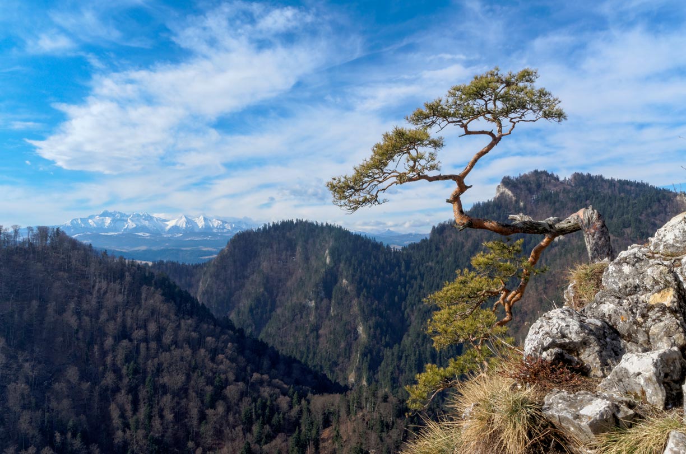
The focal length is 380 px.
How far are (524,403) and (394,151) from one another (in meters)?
7.72

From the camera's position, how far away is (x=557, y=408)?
5.97m

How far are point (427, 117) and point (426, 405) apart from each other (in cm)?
854

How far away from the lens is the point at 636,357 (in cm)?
589

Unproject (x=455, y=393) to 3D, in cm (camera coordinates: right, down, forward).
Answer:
(265, 392, 892)

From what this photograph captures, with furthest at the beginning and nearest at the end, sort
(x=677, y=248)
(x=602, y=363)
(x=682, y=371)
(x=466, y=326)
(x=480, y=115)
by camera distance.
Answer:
(x=480, y=115)
(x=466, y=326)
(x=677, y=248)
(x=602, y=363)
(x=682, y=371)

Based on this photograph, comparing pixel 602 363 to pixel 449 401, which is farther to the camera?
pixel 449 401

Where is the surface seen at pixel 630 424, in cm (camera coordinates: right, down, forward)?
(410, 282, 541)

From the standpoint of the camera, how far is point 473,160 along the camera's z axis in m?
12.0

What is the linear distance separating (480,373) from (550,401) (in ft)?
6.67

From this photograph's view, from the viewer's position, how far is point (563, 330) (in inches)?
285

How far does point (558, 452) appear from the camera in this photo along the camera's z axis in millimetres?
5922

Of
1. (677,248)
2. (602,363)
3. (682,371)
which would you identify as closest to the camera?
(682,371)

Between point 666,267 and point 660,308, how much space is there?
104 centimetres

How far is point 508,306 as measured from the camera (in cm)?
1259

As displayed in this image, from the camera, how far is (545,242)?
1253 centimetres

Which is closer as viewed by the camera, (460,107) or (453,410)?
(453,410)

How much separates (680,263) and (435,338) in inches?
252

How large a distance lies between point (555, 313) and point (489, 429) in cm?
279

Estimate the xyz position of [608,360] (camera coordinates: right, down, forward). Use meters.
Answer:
(4.73, 2.38, 6.74)

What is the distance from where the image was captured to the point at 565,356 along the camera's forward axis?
702cm

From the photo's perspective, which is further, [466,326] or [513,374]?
[466,326]

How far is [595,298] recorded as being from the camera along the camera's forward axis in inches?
328
